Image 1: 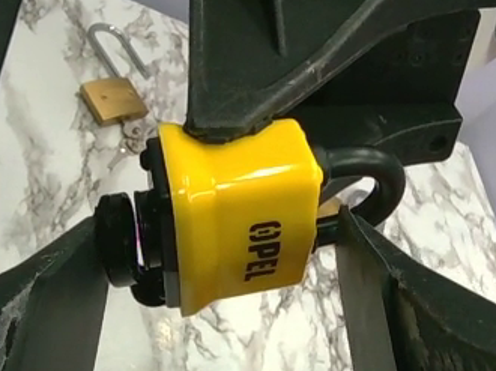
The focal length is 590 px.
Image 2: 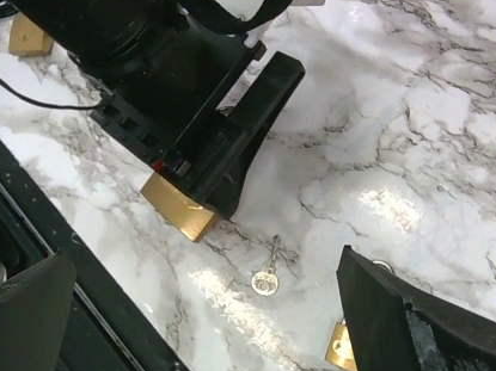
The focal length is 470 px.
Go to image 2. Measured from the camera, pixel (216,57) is 10 in away.
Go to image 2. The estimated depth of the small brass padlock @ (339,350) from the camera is 12 in.
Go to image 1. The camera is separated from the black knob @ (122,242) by 5 in.
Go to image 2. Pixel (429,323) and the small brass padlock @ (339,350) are 9 in apart.
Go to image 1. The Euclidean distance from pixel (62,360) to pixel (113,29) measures 23 in.
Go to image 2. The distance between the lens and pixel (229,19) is 8 in.
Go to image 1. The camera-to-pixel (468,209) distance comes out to 33 in.
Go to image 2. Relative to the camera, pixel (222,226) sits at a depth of 14 in.
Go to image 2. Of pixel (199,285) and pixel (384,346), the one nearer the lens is pixel (384,346).
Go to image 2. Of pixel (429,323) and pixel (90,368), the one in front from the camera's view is pixel (429,323).
